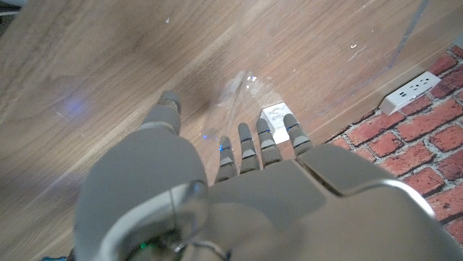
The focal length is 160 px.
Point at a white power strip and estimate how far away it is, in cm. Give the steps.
Pixel: (414, 89)
Opposite edges: (404, 85), (413, 99)
Span in pixels = sqrt((413 - 404)^2 + (99 - 85)^2) = 17 px
Physical span: about 5.2 cm
Depth = focal length * physical span / span in pixels = 160 * 5.2 / 17 = 48.9 cm
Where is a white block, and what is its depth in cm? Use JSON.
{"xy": [273, 112], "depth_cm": 32.2}
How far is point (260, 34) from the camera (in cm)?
19.9
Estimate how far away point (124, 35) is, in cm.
14.5
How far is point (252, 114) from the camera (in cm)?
32.0
